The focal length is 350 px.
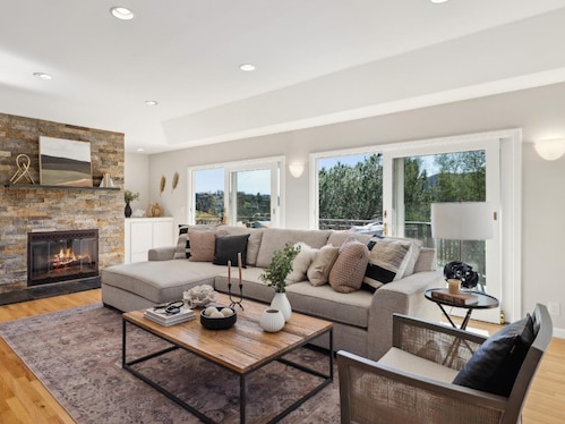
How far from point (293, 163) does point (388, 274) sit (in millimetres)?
2707

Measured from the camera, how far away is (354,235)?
360 cm

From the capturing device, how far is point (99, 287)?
4.88 meters

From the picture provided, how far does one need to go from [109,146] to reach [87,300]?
8.44 feet

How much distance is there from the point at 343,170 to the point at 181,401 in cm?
354

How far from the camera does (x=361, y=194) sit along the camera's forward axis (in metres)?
4.68

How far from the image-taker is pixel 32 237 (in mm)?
4685

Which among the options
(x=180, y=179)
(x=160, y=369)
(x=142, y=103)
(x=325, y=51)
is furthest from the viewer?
(x=180, y=179)

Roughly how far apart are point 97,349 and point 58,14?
2556mm

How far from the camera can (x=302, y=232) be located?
3.97m

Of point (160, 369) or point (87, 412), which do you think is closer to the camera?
point (87, 412)

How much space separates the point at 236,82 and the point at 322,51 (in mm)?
1131

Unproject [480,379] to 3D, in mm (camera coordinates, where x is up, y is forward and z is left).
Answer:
(-571, 1265, -675)

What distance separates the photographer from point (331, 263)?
3.18 metres

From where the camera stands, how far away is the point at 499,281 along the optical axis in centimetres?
369

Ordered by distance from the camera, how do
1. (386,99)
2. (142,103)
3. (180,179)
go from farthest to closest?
(180,179)
(142,103)
(386,99)

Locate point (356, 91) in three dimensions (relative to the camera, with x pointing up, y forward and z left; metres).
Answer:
(1.27, 3.72, -0.77)

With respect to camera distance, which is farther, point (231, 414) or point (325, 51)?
point (325, 51)

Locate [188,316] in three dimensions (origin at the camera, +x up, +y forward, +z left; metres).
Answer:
(-0.73, 2.44, 0.66)

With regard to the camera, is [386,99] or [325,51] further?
[386,99]

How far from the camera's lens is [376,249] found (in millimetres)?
3109

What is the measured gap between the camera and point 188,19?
95.5 inches

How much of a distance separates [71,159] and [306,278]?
13.0 feet
